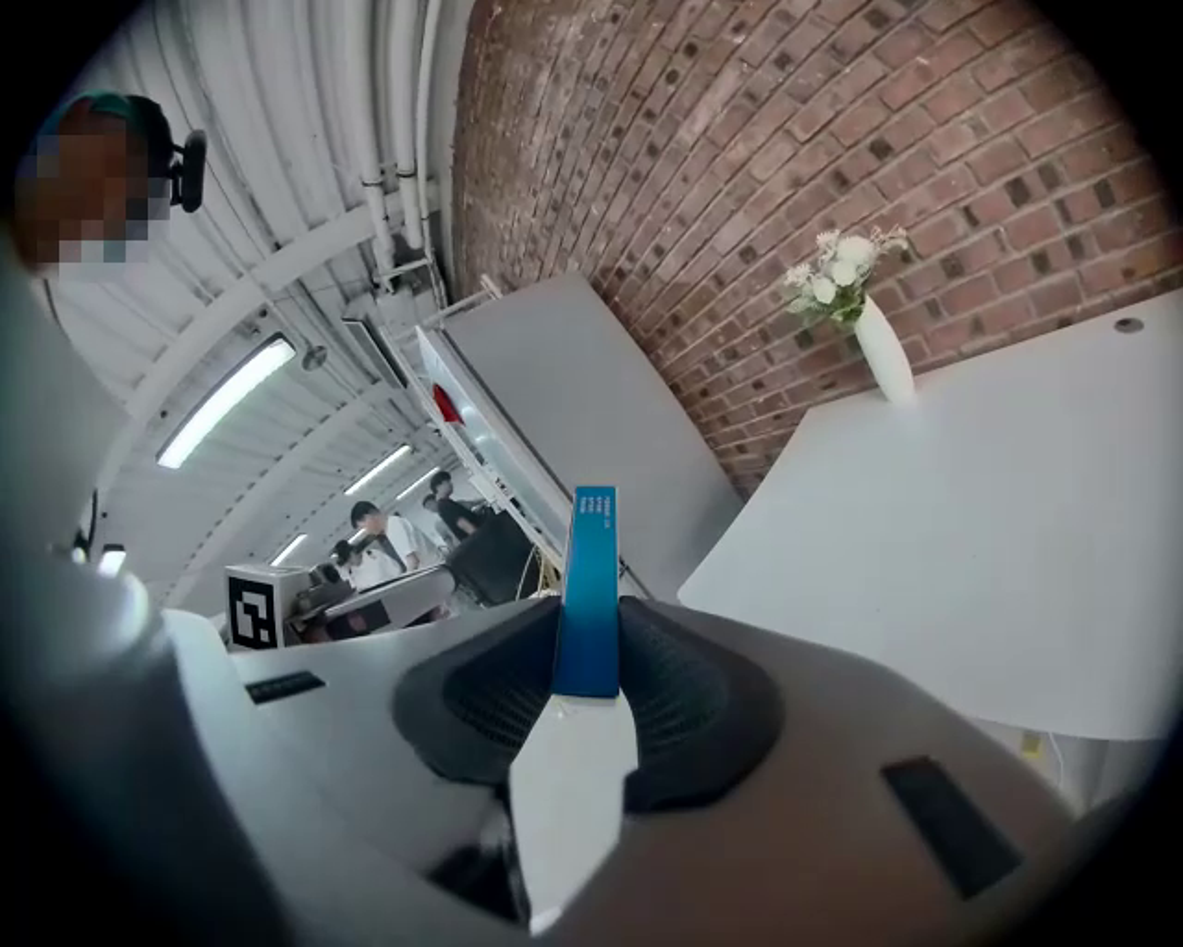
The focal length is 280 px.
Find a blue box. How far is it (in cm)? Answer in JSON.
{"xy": [588, 620], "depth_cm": 9.9}
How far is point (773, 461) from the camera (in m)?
0.83
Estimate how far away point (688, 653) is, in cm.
6.4
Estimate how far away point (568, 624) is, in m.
0.10
